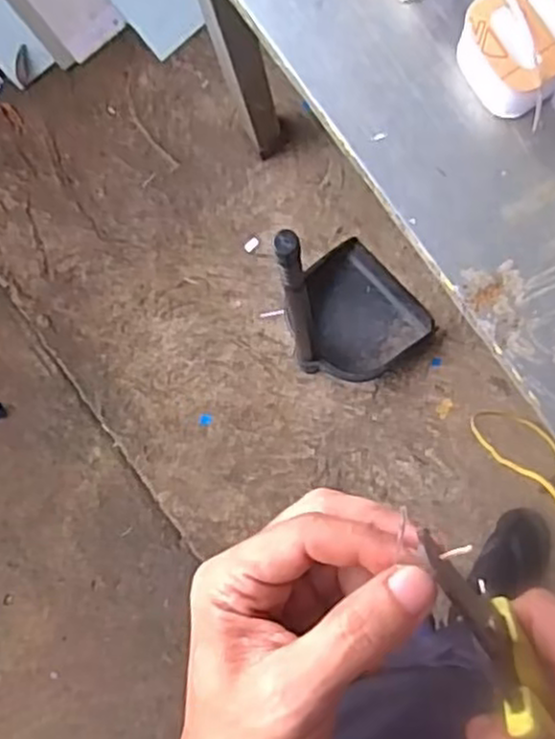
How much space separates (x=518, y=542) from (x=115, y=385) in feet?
2.580

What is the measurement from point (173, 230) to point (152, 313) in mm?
161

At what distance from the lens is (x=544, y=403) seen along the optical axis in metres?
0.588

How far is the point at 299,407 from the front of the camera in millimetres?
1374

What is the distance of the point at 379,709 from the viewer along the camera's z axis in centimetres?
40.4

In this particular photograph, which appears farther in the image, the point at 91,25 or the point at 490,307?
the point at 91,25

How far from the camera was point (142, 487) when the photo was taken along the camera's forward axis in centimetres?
141.6

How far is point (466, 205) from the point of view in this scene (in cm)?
61.4

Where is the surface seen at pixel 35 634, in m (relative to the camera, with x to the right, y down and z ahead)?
(-0.447, 0.498, 1.419)

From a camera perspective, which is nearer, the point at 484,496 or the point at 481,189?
the point at 481,189

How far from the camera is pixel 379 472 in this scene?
134.4 cm

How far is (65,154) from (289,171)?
437mm

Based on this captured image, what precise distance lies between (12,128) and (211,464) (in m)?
0.746

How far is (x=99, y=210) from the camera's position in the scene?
1.477 m

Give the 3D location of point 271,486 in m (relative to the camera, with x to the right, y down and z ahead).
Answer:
(-0.008, 0.220, 1.387)

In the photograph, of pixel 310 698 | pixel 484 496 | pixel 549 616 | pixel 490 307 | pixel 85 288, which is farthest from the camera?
pixel 85 288

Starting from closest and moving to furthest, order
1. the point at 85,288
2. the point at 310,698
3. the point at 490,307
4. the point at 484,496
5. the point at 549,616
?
the point at 310,698
the point at 549,616
the point at 490,307
the point at 484,496
the point at 85,288

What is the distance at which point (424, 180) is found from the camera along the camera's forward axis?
2.043 feet

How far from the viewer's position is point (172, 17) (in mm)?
1463

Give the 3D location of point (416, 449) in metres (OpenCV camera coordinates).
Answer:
(0.256, 0.147, 1.336)

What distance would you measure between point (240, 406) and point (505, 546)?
54.6 cm

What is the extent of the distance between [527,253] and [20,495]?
1.106 meters

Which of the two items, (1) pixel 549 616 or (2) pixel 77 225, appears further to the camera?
(2) pixel 77 225
